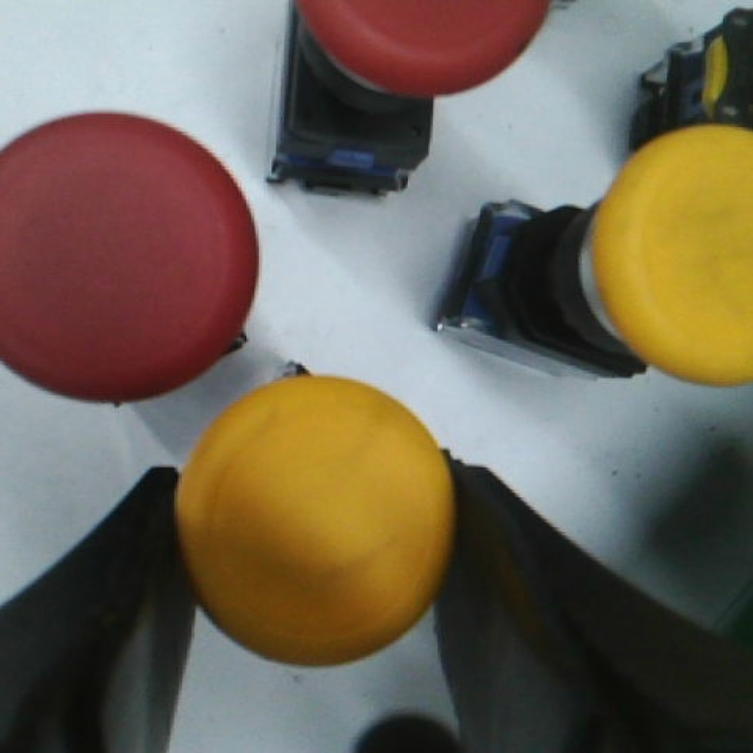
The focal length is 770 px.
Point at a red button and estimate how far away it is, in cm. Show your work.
Position in the image: (107, 243)
Edge pixels: (105, 113), (105, 400)
Apparent span = 400 - 113 = 287 px
Real span: about 3.7 cm
Distance = focal length * real span / apparent span = 770 * 3.7 / 287 = 9.9 cm
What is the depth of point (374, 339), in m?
0.180
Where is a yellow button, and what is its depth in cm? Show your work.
Position in the image: (316, 502)
Edge pixels: (315, 377), (315, 664)
Apparent span = 664 - 377 = 287 px
Real span: about 3.8 cm
Distance = focal length * real span / apparent span = 770 * 3.8 / 287 = 10.2 cm
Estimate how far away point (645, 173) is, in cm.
11.1
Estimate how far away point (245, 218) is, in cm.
10.2
